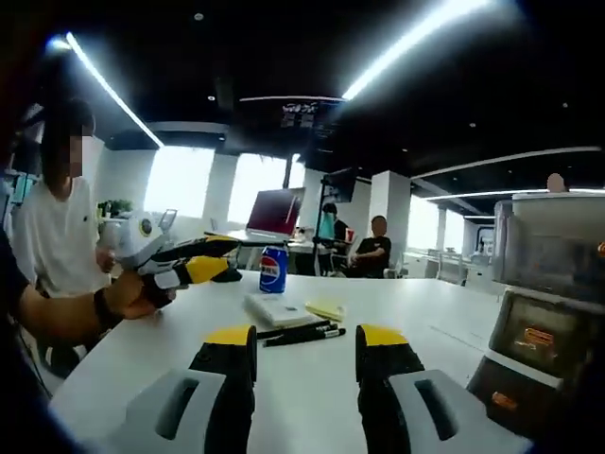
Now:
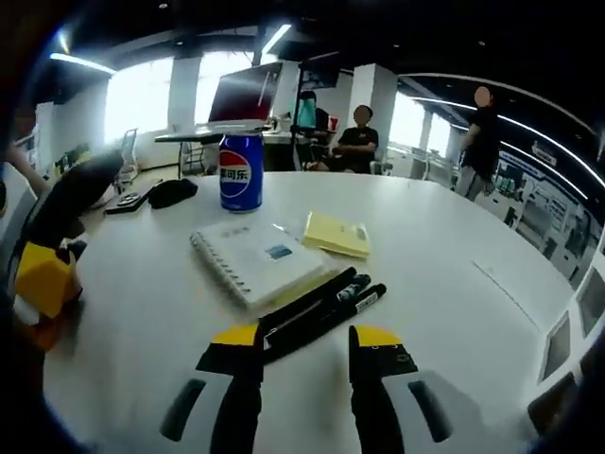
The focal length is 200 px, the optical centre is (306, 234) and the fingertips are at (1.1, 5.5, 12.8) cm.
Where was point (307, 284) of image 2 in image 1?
[303, 322]
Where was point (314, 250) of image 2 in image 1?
[310, 312]
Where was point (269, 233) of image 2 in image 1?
[288, 302]
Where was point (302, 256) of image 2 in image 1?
[302, 312]
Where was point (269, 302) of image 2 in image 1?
[282, 324]
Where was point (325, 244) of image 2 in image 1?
[318, 311]
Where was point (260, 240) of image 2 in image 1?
[283, 303]
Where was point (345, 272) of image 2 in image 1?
[324, 321]
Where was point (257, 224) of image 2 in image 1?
[282, 298]
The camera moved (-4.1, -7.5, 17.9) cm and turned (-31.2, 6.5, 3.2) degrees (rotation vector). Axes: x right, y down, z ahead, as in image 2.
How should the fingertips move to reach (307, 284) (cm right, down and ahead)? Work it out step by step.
Same point in image 1: (303, 322)
Lens distortion: too large to triangulate
Estimated depth ≈ 16.2 cm
Right of the camera = (x − centre x) × depth ÷ focal length = (307 − 306) × 16.2 ÷ 200 = 0.1 cm
Down from the camera = (y − centre y) × depth ÷ focal length = (284 − 234) × 16.2 ÷ 200 = 4.0 cm
From the fingertips = (right, down, depth) − fingertips = (0.1, 4.0, 16.2) − (1.1, 5.5, 12.8) = (-1.0, -1.5, 3.4) cm
Would closing now pinch that exact spot? no
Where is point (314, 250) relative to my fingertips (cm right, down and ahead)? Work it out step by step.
Same point in image 1: (310, 312)
Lens distortion: too large to triangulate
Estimated depth ≈ 20.3 cm
Right of the camera = (x − centre x) × depth ÷ focal length = (314 − 306) × 20.3 ÷ 200 = 0.8 cm
Down from the camera = (y − centre y) × depth ÷ focal length = (250 − 234) × 20.3 ÷ 200 = 1.6 cm
From the fingertips = (right, down, depth) − fingertips = (0.8, 1.6, 20.3) − (1.1, 5.5, 12.8) = (-0.3, -3.9, 7.5) cm
Would closing now pinch that exact spot? no
